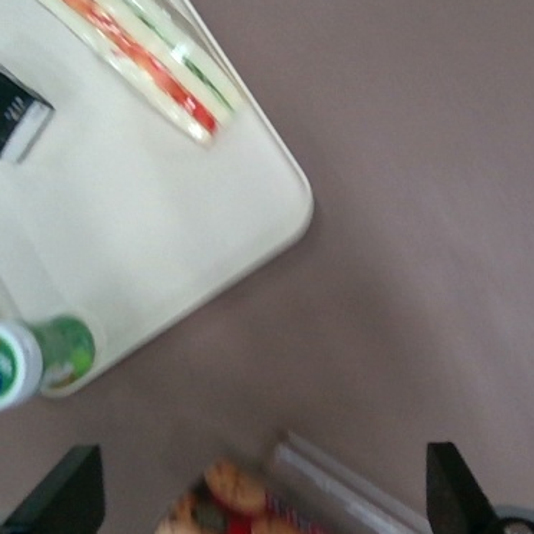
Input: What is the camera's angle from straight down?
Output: About 14°
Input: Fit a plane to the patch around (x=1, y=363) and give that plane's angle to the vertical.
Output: About 88°
